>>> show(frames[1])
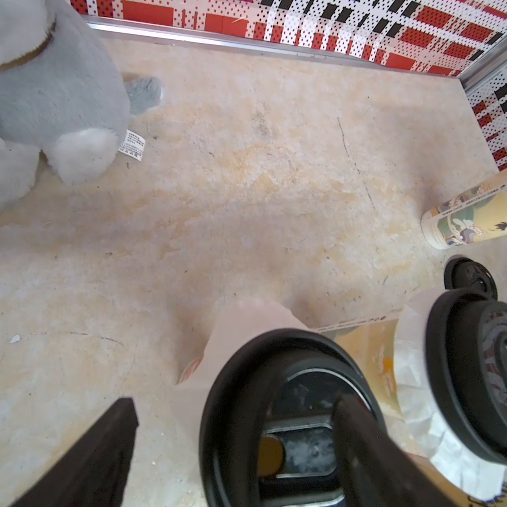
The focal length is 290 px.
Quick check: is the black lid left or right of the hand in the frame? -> right
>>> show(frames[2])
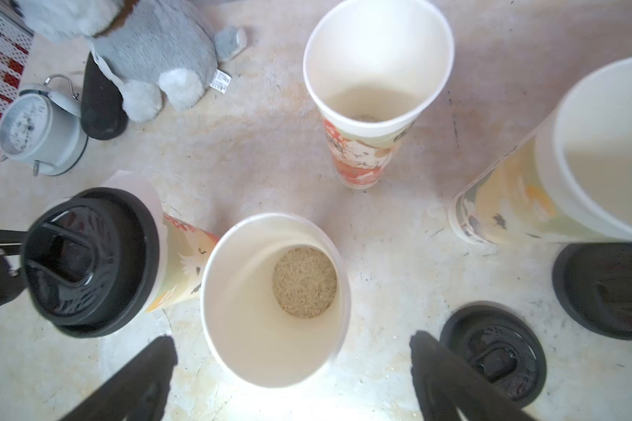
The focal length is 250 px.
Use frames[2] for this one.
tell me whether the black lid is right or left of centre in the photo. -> right
